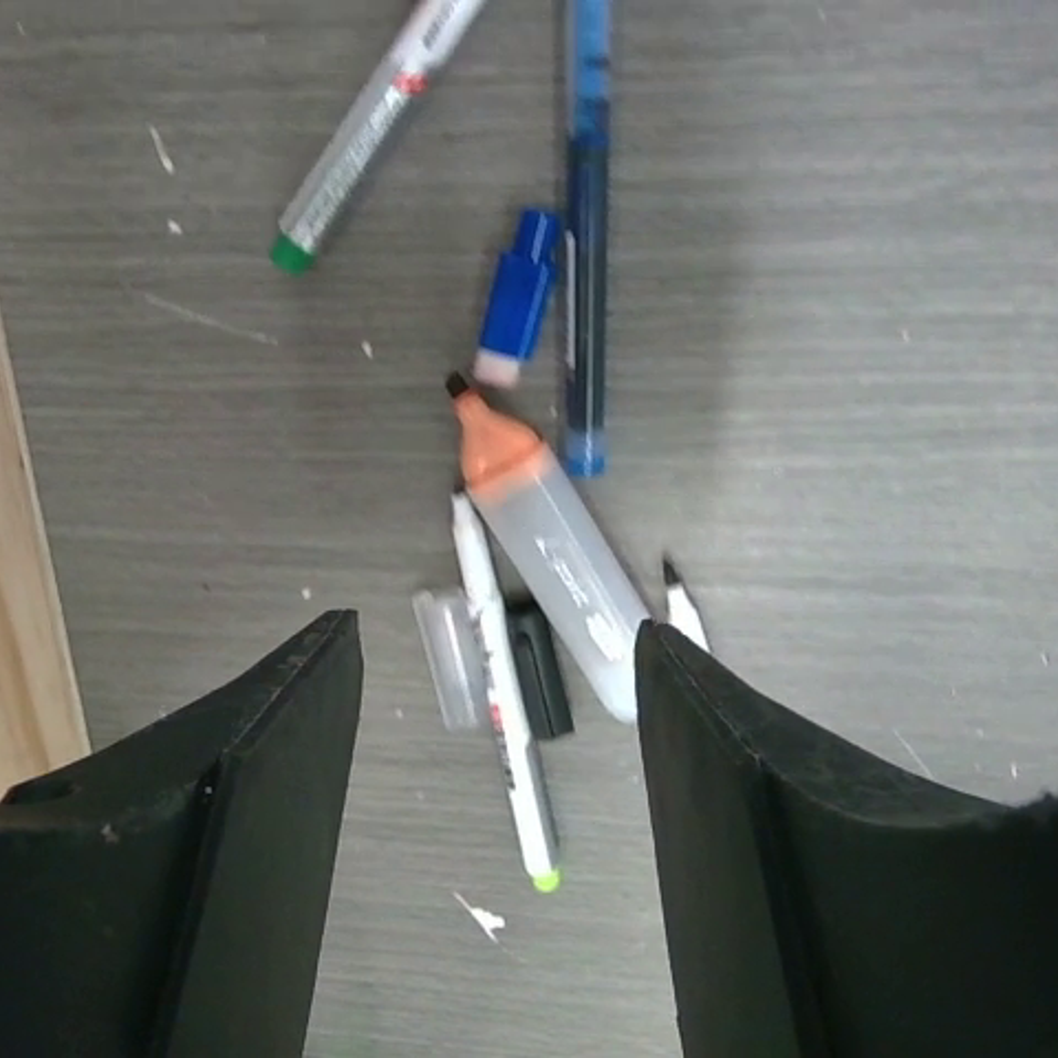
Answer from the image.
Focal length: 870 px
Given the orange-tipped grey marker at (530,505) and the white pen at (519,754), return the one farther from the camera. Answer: The white pen.
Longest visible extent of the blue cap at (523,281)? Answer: 4 centimeters.
